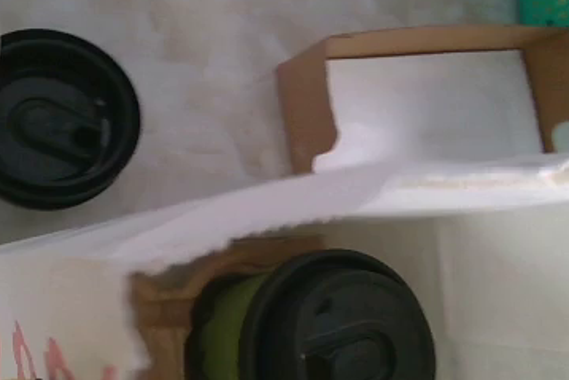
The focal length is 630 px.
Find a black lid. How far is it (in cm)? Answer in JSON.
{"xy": [53, 139], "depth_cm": 31.1}
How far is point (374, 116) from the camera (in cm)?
42.1
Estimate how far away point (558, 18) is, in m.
0.432
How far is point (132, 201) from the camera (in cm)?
34.7
